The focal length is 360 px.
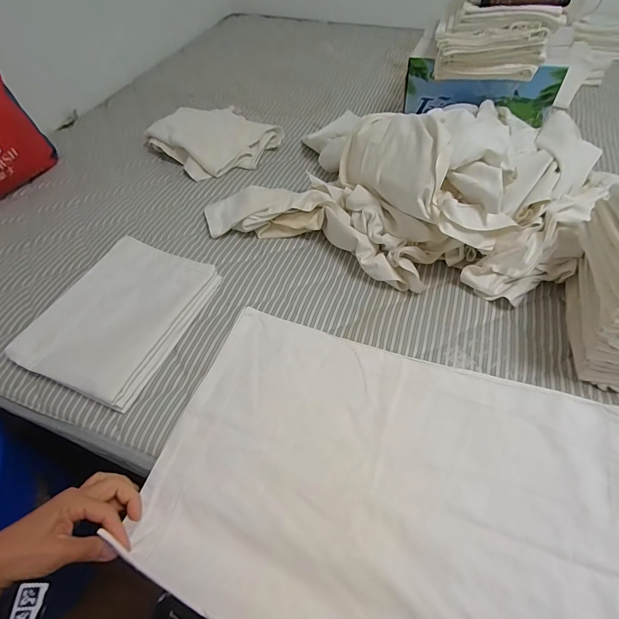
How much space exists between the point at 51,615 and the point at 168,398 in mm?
773

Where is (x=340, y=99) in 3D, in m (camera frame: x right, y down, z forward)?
(0.096, -0.647, 1.112)

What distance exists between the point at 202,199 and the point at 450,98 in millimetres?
644

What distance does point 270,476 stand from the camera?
45.8 cm

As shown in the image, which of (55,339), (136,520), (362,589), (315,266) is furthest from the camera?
(315,266)

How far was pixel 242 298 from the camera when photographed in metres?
0.638

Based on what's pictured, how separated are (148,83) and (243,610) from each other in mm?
1446

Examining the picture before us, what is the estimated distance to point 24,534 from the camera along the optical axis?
364mm

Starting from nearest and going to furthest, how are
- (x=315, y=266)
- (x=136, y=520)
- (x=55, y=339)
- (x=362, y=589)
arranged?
(x=362, y=589) → (x=136, y=520) → (x=55, y=339) → (x=315, y=266)

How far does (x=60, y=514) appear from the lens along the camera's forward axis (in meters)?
0.383

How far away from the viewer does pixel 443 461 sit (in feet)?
1.530

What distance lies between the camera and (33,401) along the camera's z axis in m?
0.539

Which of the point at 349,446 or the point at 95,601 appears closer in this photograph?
the point at 349,446

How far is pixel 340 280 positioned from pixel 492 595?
0.479 metres

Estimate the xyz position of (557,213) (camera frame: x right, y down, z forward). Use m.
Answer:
(0.393, -0.152, 0.573)

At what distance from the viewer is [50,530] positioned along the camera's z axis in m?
0.374

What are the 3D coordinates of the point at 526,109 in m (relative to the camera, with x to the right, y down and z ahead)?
(0.496, -0.457, 0.826)

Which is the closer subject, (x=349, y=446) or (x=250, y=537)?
(x=250, y=537)

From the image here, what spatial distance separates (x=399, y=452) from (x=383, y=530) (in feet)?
0.304

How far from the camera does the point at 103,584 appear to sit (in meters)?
0.930

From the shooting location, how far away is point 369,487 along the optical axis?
44.6cm

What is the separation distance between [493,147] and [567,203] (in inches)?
6.22
